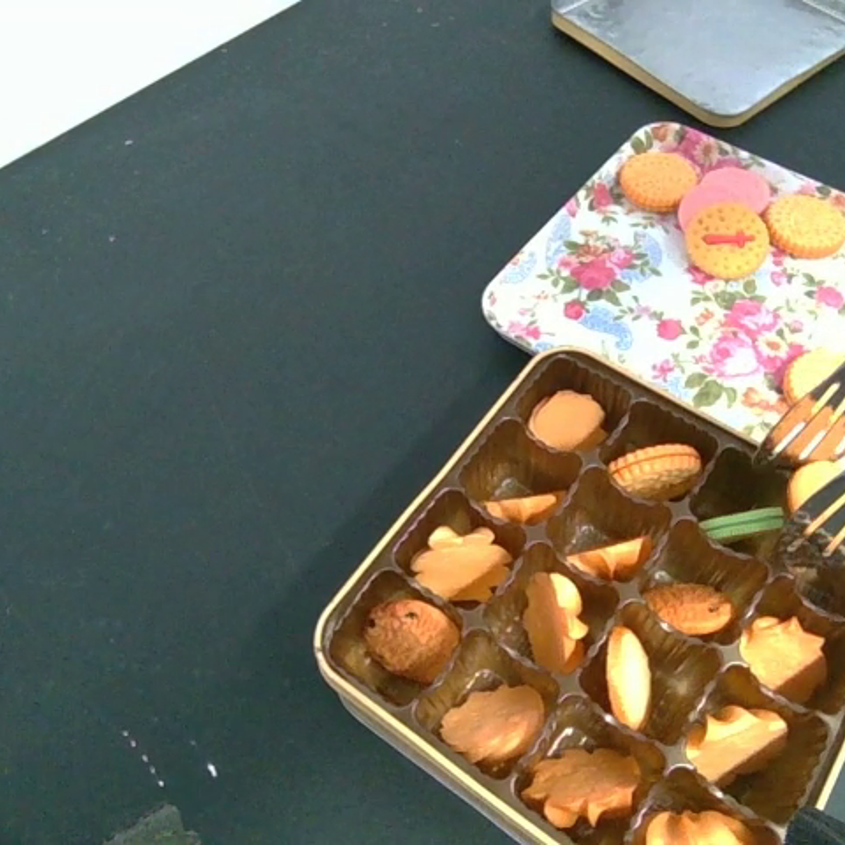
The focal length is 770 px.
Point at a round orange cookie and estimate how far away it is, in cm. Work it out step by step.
Pixel: (727, 242)
Opposite edges: (687, 241), (770, 241)
Size in pixels = 770 - 687 = 83 px
Actual size ≈ 4.8 cm
Depth = focal length × actual size / size in pixels = 770 × 4.8 / 83 = 44.5 cm
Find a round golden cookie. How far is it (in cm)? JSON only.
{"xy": [805, 220], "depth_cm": 45.5}
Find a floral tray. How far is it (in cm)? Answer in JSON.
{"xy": [599, 289], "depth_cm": 44.2}
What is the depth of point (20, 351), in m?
0.42
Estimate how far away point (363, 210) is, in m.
0.48
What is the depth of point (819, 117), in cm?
53.1
